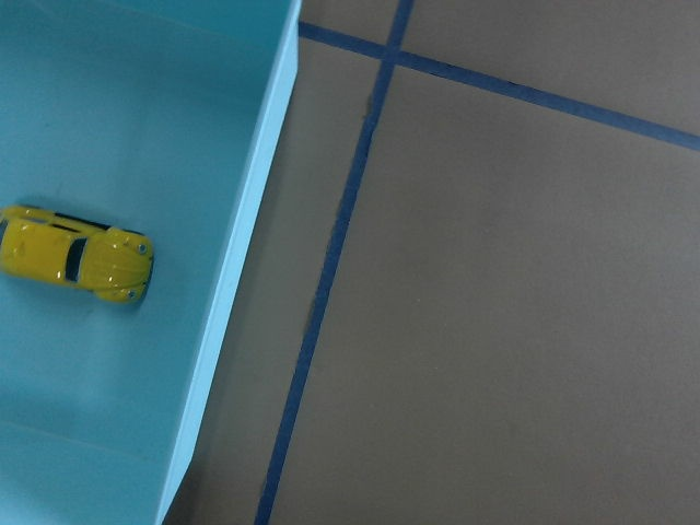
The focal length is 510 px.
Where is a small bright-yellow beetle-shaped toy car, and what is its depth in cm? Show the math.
Pixel: (57, 248)
Edges: (65, 284), (81, 219)
Span in the image = sqrt((81 - 65)^2 + (284 - 219)^2) = 67 px
True span: about 4.4 cm
Distance = focal length * true span / span in the image = 510 * 4.4 / 67 = 33.5 cm
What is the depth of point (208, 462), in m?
0.364
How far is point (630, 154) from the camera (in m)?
0.361
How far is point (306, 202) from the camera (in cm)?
35.8
